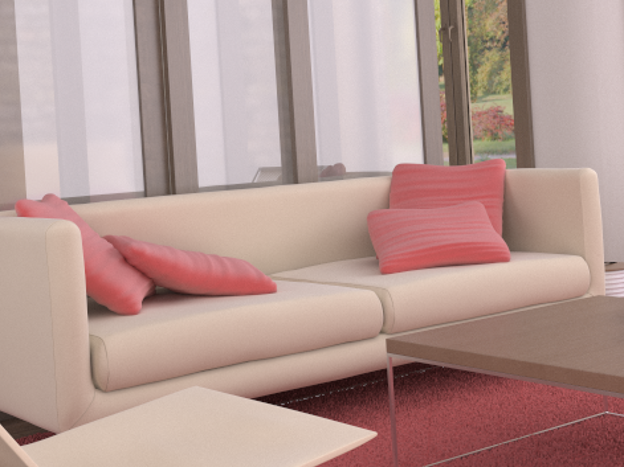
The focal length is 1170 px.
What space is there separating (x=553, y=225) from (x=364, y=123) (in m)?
1.00

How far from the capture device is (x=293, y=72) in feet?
16.0

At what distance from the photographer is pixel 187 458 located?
2393 mm

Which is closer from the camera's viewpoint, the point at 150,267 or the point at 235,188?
the point at 150,267

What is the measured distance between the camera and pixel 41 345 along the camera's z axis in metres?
3.34

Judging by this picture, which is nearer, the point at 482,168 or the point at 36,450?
the point at 36,450

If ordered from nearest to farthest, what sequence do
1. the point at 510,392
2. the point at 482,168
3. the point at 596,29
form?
the point at 510,392 < the point at 482,168 < the point at 596,29

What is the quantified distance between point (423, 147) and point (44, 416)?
245 centimetres

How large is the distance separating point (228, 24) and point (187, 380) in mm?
1801

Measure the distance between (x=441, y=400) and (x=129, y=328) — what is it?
118cm

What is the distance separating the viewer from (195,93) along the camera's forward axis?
469cm

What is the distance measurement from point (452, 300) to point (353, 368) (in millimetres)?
447

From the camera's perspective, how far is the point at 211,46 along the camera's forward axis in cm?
473

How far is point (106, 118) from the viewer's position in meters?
4.54

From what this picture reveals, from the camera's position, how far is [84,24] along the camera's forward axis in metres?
4.47

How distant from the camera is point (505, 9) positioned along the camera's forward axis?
6.88 m

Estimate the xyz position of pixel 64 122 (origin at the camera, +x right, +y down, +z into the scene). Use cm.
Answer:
(-91, -42, 445)

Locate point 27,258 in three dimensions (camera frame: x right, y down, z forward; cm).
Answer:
(-79, 7, 338)

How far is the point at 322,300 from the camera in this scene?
12.2 ft

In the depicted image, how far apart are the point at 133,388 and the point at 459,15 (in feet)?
14.6

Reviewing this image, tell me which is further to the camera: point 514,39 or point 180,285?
point 514,39

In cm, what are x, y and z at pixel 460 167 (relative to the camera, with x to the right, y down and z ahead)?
(61, -27, 480)

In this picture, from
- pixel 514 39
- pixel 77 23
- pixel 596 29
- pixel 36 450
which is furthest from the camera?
pixel 514 39
